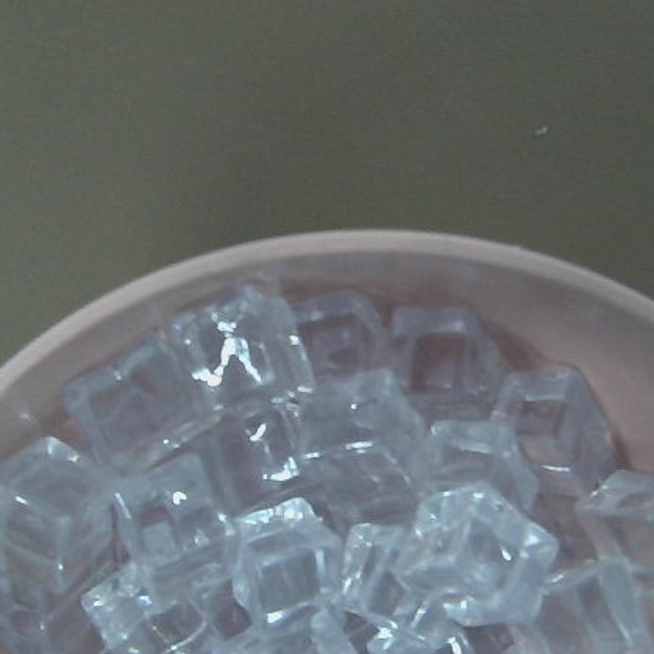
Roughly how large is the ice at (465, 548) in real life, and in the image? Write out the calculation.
Real size ≈ 3.4 cm
Endpoints: (416, 513), (540, 601)
Size in pixels = sqrt((540 - 416)^2 + (601 - 513)^2) = 152 px
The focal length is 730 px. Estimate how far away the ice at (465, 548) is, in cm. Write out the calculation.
Distance = focal length * real size / size in pixels = 730 * 3.4 / 152 = 16.3 cm
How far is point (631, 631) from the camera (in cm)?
16.8
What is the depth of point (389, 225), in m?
0.22
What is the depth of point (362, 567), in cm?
16.2
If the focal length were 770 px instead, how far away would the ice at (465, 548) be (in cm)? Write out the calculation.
Distance = focal length * real size / size in pixels = 770 * 3.4 / 152 = 17.2 cm
